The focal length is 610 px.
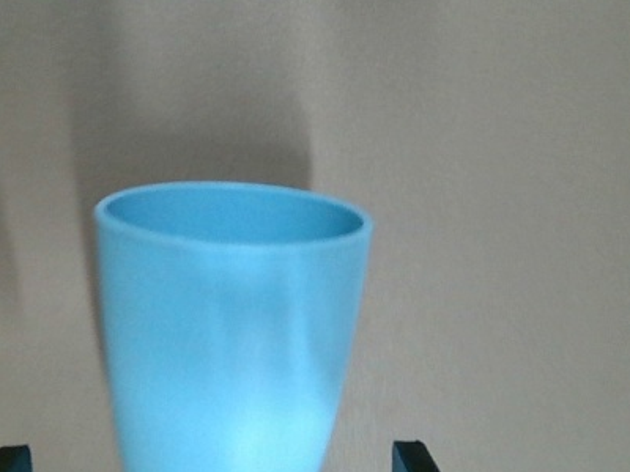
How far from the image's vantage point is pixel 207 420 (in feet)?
0.58

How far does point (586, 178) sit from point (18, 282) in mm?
213

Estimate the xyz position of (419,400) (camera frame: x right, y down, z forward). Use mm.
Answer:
(41, 65, 246)

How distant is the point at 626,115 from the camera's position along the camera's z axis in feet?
0.79

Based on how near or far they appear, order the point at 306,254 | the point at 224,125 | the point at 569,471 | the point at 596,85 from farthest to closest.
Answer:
the point at 569,471 → the point at 596,85 → the point at 224,125 → the point at 306,254

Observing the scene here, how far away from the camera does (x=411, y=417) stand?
9.70 inches

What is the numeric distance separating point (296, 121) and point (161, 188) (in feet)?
0.17

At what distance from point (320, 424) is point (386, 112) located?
0.11 metres

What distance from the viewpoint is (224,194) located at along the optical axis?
0.667ft

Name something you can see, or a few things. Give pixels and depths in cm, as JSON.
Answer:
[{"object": "cup", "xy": [227, 356], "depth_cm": 17.3}]

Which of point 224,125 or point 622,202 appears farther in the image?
point 622,202

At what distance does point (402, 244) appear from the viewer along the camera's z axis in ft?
0.76

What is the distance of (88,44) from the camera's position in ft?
0.64

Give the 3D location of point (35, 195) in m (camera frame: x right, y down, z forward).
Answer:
(-0.095, -0.014, 0.199)

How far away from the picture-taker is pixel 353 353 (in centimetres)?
23.5

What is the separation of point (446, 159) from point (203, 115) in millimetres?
89

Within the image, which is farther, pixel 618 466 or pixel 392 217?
pixel 618 466

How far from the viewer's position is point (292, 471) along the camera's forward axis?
0.644 ft
